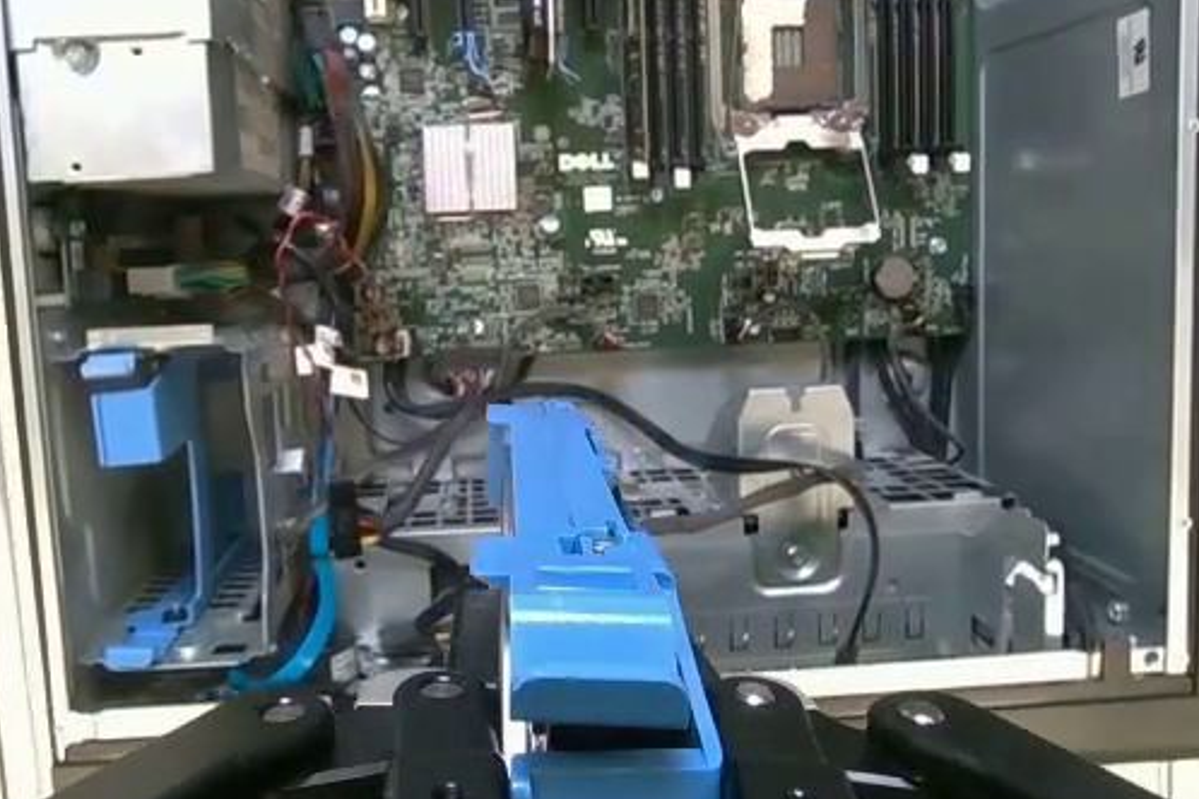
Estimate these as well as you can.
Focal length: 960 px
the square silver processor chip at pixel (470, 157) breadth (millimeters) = 44
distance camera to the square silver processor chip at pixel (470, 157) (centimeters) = 46.4
